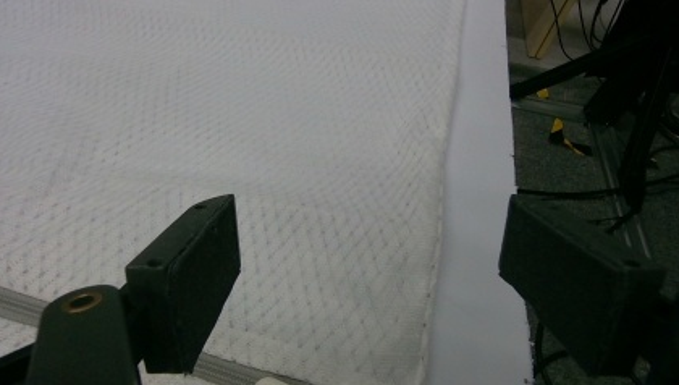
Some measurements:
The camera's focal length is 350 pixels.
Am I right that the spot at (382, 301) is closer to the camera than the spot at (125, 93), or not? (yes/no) Yes
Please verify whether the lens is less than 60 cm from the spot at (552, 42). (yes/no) No
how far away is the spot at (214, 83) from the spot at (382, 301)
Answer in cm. 17.7 cm
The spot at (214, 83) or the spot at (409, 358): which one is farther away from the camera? The spot at (214, 83)
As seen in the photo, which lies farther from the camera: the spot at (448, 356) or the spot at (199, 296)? The spot at (448, 356)
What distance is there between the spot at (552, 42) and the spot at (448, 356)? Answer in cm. 160.3 cm
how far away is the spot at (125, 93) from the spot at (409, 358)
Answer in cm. 22.6 cm
